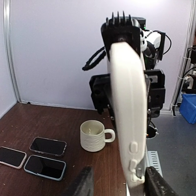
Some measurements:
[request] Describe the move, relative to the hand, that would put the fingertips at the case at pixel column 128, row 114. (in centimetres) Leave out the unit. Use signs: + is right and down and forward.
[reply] +0.4, -5.4, -0.6
